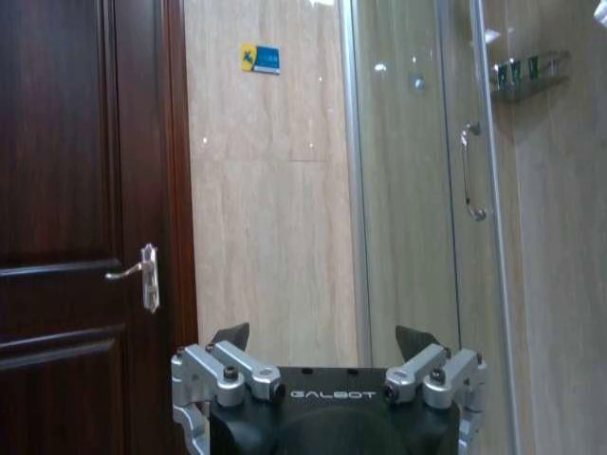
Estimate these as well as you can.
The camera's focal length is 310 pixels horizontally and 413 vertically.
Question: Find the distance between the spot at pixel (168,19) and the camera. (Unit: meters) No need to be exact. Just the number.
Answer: 0.83

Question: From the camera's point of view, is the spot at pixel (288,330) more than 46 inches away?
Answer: No

